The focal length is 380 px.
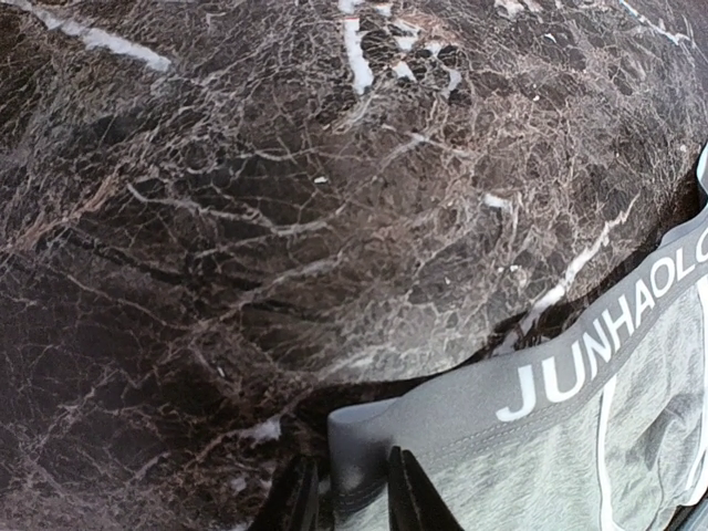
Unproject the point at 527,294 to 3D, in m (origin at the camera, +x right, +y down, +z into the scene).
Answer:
(0.060, 0.009, 0.114)

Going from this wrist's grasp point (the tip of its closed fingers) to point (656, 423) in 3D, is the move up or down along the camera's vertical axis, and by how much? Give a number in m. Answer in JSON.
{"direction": "down", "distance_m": 0.022}

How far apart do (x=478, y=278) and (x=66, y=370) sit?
120 millimetres

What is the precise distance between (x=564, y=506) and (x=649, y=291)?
9.6 cm

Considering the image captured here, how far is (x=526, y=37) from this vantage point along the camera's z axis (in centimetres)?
11.5

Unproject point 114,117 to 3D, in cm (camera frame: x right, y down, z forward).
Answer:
(-6.0, -3.9, 8.2)

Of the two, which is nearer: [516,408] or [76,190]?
[76,190]

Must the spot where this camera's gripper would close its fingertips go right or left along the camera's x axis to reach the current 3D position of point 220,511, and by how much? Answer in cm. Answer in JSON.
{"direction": "left", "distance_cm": 3.8}

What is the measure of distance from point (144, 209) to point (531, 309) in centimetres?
11.9

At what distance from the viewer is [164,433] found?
8.7cm

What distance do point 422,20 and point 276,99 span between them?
0.057m

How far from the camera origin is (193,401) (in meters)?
0.089

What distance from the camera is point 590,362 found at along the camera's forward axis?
0.354 ft

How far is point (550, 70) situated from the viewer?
0.385ft

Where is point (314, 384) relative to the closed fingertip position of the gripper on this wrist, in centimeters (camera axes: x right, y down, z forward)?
(-1.0, -2.3, 0.5)

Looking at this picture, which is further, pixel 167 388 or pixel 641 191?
pixel 641 191

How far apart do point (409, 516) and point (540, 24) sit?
0.170 m

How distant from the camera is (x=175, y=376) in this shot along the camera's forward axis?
3.45 inches

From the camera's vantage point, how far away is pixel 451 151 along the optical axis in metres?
0.106

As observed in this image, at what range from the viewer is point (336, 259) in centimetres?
9.8

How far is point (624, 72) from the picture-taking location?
0.132 m

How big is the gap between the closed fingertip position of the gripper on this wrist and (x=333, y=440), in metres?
0.010

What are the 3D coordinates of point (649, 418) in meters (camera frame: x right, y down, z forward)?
(0.145, 0.072, 0.129)

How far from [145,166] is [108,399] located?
0.062 meters

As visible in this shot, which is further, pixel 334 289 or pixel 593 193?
pixel 593 193
